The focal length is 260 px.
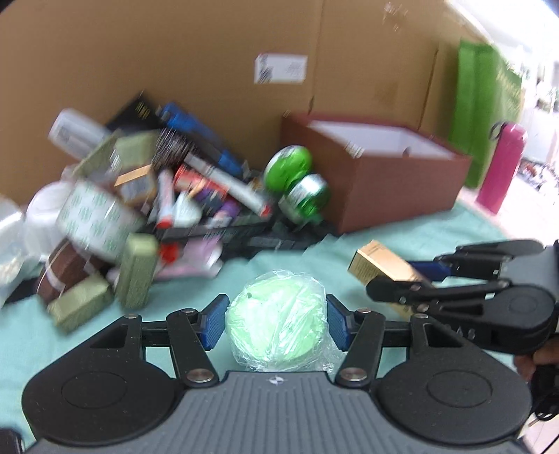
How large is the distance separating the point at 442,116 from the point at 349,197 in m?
0.480

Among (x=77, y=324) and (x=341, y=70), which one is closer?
(x=77, y=324)

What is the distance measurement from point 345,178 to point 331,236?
66 millimetres

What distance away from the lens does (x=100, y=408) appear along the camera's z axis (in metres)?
0.039

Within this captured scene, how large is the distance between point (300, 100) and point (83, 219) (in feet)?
1.066

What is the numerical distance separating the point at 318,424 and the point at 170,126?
0.272 metres

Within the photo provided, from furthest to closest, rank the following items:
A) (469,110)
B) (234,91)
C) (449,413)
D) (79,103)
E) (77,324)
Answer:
(469,110)
(234,91)
(79,103)
(77,324)
(449,413)

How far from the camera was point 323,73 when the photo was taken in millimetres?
331

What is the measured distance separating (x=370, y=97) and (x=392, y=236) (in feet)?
0.872

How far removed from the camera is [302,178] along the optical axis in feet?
0.944

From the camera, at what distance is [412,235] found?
30.0 centimetres

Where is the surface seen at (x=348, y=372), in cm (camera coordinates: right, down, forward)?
(1.9, 3.6, 6.0)

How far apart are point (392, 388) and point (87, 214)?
0.700 ft

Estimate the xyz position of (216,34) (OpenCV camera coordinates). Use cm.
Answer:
(-7.3, -25.0, 24.1)

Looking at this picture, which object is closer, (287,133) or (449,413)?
(449,413)

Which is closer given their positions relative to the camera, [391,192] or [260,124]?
[391,192]

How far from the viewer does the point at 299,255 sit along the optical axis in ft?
0.838

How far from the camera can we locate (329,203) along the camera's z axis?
29.1cm

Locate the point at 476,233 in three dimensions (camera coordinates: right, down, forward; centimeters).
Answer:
(31.4, -0.7, 31.9)

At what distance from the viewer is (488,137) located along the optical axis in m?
0.381

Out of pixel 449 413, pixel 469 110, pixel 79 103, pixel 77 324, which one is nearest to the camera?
pixel 449 413

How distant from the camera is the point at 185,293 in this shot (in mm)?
205

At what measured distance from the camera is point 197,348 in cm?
7.4
